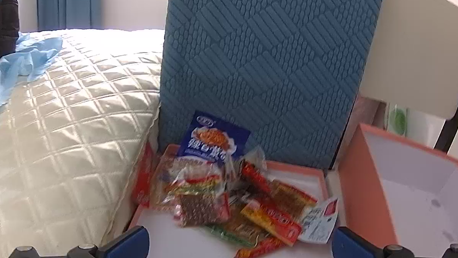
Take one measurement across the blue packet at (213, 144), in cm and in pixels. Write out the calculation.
Real size: about 8.6 cm
Edges: (208, 160), (223, 120)
Apparent size = sqrt((223 - 208)^2 + (160 - 120)^2) = 43 px
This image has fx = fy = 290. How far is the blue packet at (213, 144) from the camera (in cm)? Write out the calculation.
Depth = focal length * real size / apparent size = 290 * 8.6 / 43 = 58.0 cm
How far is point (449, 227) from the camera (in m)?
0.540
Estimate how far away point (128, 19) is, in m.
2.017
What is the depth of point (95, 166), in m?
0.348
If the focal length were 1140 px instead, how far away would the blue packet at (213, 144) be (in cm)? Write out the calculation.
Depth = focal length * real size / apparent size = 1140 * 8.6 / 43 = 228.0 cm
